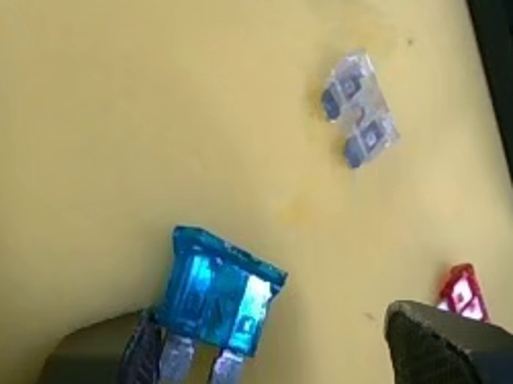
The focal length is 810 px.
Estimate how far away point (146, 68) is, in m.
0.109
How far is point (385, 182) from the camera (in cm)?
16.1
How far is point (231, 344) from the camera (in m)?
0.103
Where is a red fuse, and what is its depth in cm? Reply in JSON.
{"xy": [464, 295], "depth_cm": 16.8}
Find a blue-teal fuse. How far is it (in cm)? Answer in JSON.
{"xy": [223, 289], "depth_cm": 10.3}
